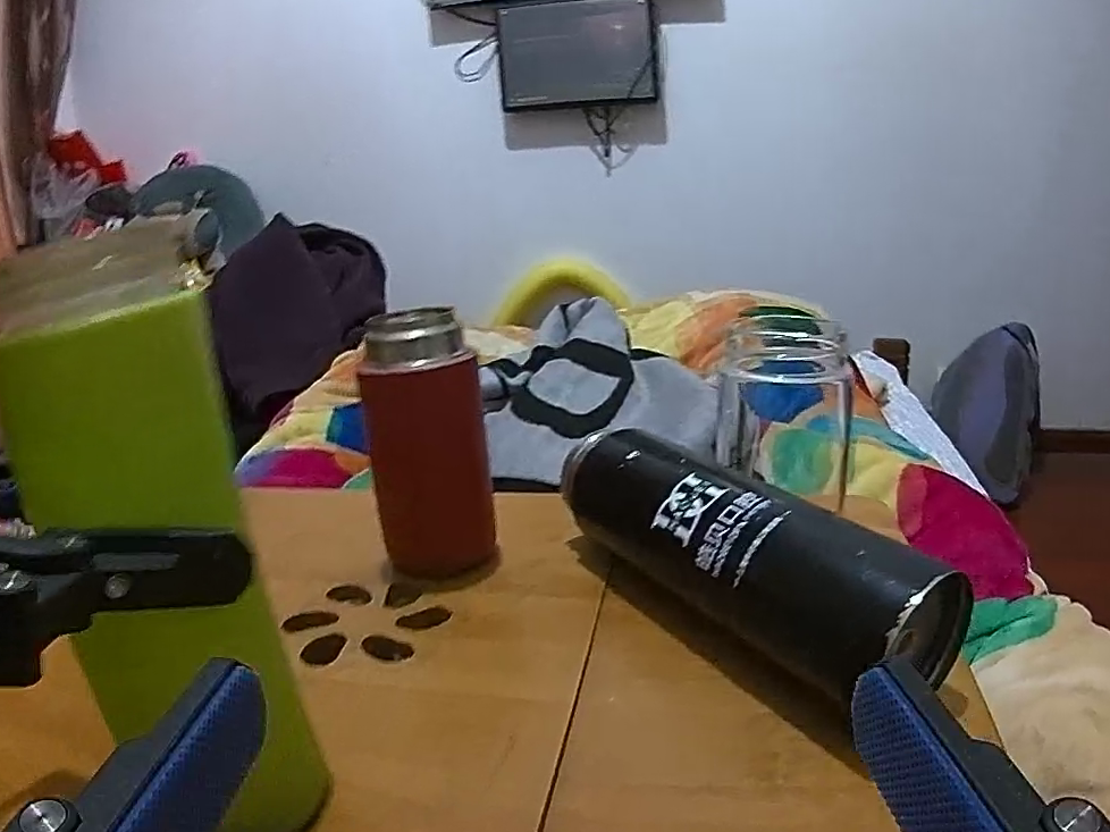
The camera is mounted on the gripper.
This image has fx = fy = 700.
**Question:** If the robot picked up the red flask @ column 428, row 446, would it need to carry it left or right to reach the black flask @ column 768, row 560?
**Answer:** right

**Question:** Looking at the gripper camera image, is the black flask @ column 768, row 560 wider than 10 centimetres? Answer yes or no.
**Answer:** no

